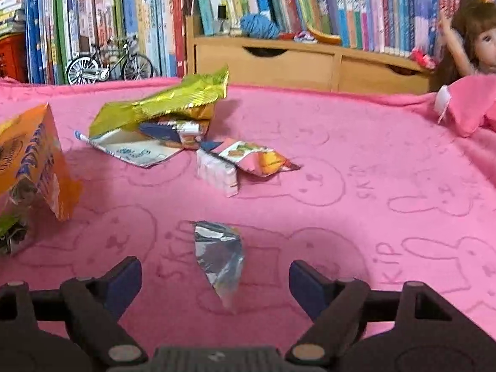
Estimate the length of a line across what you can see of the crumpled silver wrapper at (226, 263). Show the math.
True size ≈ 2.7 cm
Edges: (198, 265), (243, 262)
Size in the image = √((243 − 198)² + (265 − 262)²) = 45 px
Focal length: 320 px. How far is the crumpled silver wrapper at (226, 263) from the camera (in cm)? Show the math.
Distance = focal length × true size ÷ size in the image = 320 × 2.7 ÷ 45 = 19.2 cm
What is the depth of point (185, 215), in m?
0.221
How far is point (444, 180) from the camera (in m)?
0.255
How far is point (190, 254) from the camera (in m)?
0.190
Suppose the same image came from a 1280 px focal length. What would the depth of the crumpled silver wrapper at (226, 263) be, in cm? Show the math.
Distance = focal length × true size ÷ size in the image = 1280 × 2.7 ÷ 45 = 76.8 cm
